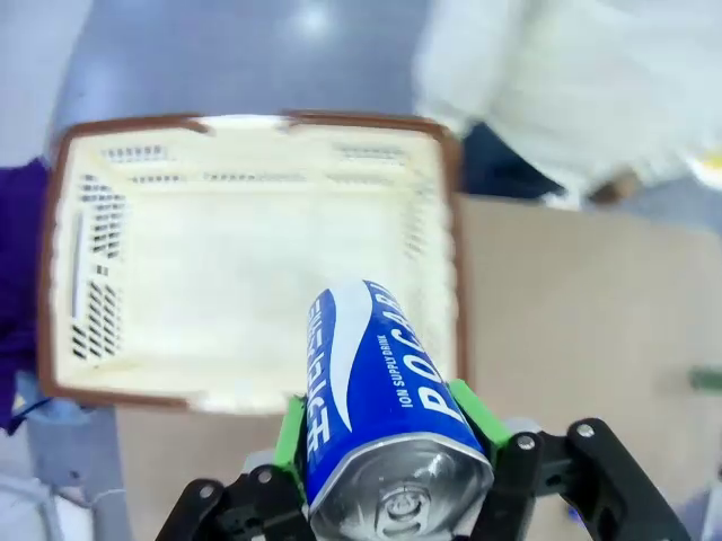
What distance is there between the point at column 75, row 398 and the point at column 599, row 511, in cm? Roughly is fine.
37 cm
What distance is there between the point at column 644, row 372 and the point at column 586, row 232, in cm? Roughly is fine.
28 cm
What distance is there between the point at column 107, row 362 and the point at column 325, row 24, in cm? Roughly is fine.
163 cm
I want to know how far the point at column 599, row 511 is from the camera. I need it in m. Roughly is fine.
0.08 m
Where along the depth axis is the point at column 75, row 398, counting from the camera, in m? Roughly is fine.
0.28 m
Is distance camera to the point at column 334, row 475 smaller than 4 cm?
no
